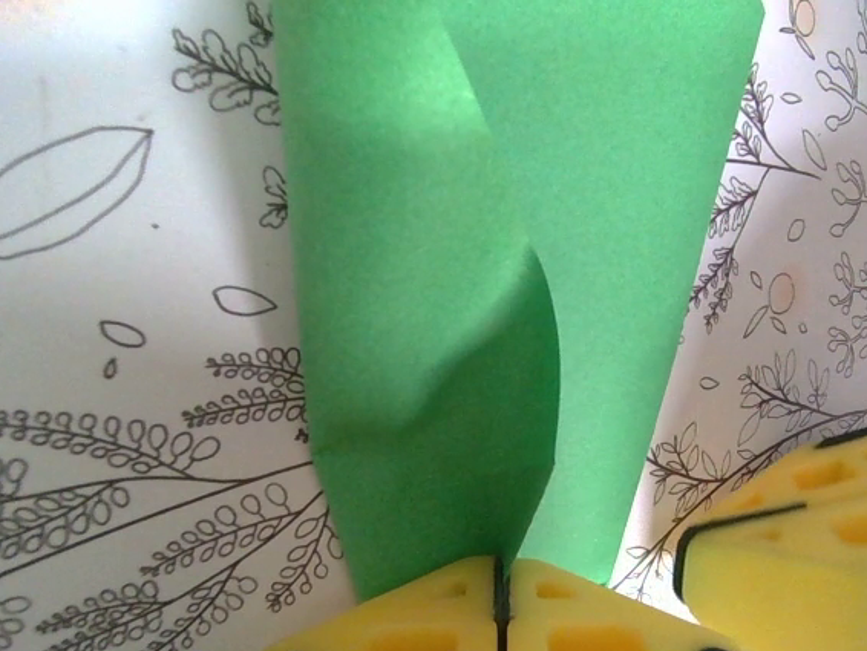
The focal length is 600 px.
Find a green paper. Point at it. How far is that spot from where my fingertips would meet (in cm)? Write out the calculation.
Where the fingertips would meet: at (500, 587), depth ≈ 9.4 cm
Green paper: at (428, 322), depth ≈ 7.5 cm
Forward = object depth - fingertip depth = 7.5 - 9.4 = -1.9 cm
Right of the fingertips ≈ -1.0 cm
Down from the fingertips ≈ -4.0 cm
Distance = sqrt(forward^2 + right^2 + down^2) = sqrt((-1.9)^2 + (-1.0)^2 + (-4.0)^2) = 4.5 cm
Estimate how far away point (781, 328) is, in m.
0.128
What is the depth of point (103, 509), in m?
0.066
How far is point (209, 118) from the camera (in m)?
0.067
